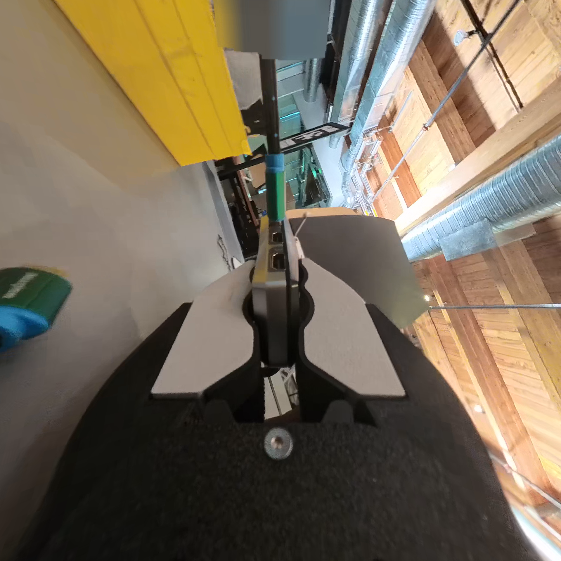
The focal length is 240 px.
**Assess if point 495,81 is at a larger distance from the camera than the blue collar at 275,162. Reply YES or NO.**
YES

**Find the real distance, not the image one, between point 152,86 and the dark grey switch at 274,318. Roughly is fine. Say it as you would aloud.**
two hundred seventy-five millimetres

**Between point 495,81 and the blue collar at 275,162, what's the distance? Roughly is fine. Say it as you would aloud.**
three thousand seven hundred fifty-nine millimetres

**Who's farther from the camera here, point 310,141 or the dark grey switch at 274,318?**
point 310,141

**Point 60,218 and point 544,27: which is further from the camera?**
point 544,27

**What's the front-to-back distance from point 152,86 to point 555,299, relative to the camera? Roughly is fine. Say it as you would aloud.**
two thousand three hundred twenty-one millimetres

**What distance separates point 266,70 from the camera? Roughly is fine. Say it as you would aloud.**
ninety-two millimetres

